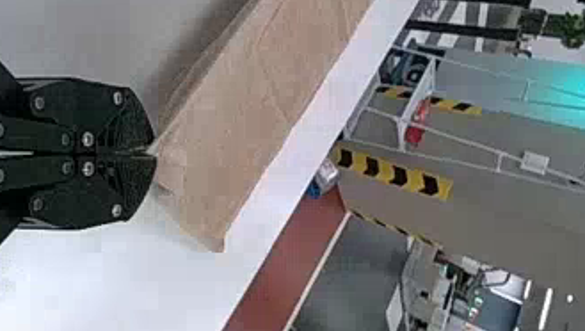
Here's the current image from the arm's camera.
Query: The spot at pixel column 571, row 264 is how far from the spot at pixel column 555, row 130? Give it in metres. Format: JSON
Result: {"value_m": 0.76}
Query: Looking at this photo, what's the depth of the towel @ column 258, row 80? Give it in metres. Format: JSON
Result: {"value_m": 0.43}
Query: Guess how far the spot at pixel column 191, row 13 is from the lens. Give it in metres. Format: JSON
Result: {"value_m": 0.35}
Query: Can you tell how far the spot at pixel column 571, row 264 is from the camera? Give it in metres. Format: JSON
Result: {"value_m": 2.18}
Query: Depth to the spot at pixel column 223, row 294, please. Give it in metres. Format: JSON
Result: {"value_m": 0.52}
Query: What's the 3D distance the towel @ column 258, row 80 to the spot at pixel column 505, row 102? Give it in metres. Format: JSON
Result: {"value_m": 2.47}
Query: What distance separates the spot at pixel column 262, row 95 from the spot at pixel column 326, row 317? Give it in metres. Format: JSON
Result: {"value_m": 3.67}
